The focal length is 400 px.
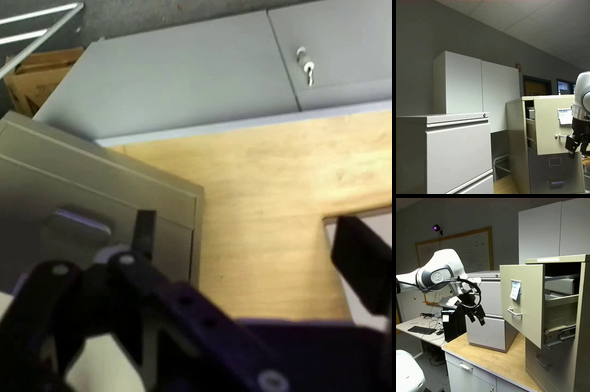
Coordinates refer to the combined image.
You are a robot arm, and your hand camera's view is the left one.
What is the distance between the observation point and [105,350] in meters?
0.289

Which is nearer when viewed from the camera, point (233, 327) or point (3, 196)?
point (233, 327)

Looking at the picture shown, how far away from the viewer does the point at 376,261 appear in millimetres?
136

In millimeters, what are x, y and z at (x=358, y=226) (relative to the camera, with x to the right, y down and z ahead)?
(60, 11, 153)

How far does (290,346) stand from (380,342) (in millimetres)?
20

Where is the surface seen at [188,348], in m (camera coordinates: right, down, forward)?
(-0.002, 0.031, 0.081)

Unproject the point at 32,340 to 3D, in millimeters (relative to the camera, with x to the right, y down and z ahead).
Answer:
(-35, 31, 83)

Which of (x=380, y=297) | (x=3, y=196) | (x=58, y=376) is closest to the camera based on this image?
(x=58, y=376)

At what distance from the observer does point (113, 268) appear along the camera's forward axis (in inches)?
4.47

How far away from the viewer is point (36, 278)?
0.344 feet

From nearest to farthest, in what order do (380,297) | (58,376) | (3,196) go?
(58,376) < (380,297) < (3,196)

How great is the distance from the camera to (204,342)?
8.0 centimetres

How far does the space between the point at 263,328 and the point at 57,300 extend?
0.166ft

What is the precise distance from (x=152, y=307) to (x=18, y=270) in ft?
1.241

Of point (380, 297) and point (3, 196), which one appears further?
point (3, 196)

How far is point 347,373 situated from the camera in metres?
0.083

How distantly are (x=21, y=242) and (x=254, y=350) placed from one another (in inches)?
16.58

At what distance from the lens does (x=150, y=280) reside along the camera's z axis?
0.355ft

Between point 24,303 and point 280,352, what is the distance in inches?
2.40

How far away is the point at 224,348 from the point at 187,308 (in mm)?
17

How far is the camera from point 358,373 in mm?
84

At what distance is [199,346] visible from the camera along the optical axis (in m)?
0.079

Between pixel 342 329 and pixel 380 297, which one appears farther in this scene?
pixel 380 297
